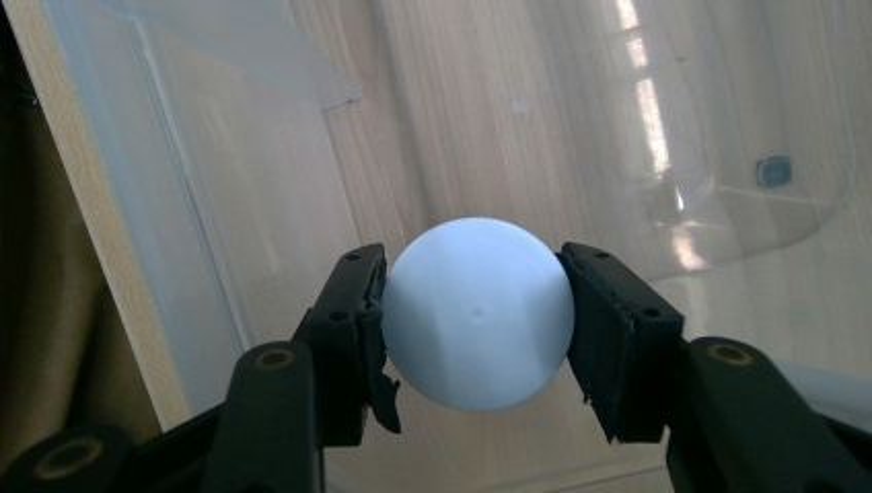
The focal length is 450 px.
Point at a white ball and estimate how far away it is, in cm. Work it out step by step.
Location: (478, 327)
Edges: (479, 218), (479, 409)
Size in the image = 409 - 218 = 191 px
True size: about 3.8 cm
Depth = focal length * true size / size in the image = 450 * 3.8 / 191 = 9.0 cm
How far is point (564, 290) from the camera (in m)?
0.090
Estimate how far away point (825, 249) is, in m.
0.159
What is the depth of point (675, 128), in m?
0.154
